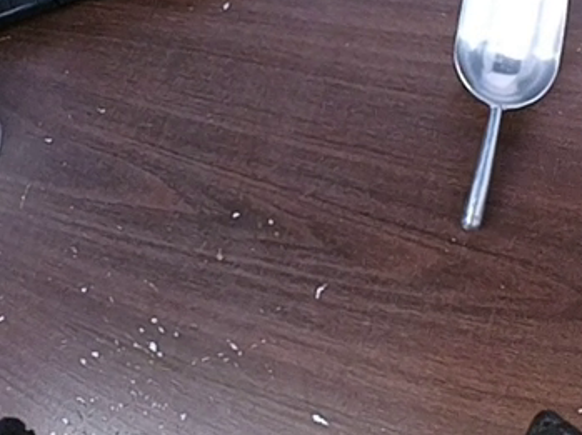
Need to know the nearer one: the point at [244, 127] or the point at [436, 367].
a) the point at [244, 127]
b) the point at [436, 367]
b
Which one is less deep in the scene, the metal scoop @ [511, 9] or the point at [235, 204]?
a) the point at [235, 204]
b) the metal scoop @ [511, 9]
b
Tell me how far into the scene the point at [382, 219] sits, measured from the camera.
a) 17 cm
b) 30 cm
b
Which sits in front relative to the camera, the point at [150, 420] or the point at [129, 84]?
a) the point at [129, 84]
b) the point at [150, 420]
b
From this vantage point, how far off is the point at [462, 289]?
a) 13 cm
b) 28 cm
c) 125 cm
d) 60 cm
b
